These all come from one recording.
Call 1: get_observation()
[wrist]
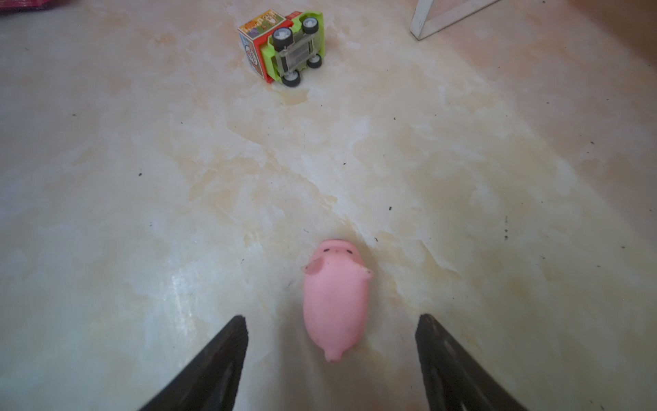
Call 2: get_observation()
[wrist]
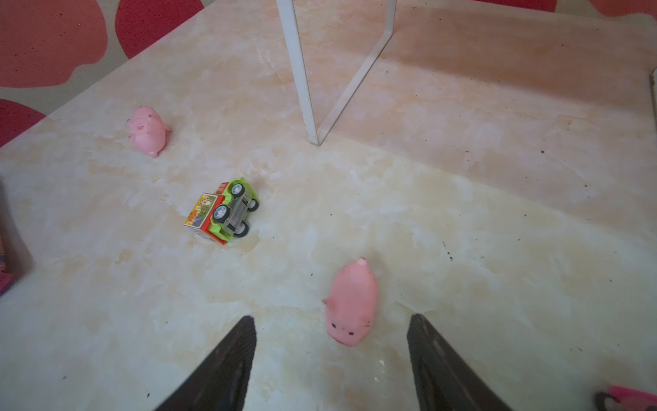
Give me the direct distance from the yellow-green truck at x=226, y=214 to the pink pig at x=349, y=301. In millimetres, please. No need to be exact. around 108 mm
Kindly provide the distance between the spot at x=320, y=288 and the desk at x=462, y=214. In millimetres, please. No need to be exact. around 126 mm
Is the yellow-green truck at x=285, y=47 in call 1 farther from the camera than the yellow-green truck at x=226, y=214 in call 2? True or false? false
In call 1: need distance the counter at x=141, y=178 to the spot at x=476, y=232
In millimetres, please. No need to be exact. around 208 mm
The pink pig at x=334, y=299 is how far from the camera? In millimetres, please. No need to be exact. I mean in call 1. around 100 mm
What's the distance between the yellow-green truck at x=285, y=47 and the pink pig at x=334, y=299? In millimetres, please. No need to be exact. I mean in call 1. around 141 mm
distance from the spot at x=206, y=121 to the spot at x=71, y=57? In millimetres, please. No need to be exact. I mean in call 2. around 291 mm
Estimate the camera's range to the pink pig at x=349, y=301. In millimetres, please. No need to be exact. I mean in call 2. around 147 mm
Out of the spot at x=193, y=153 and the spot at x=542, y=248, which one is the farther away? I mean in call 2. the spot at x=193, y=153
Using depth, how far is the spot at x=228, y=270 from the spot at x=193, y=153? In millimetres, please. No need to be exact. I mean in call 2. around 138 mm
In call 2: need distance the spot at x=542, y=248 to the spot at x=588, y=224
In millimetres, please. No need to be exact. around 43 mm
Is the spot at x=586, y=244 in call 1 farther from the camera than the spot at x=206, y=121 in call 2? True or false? false
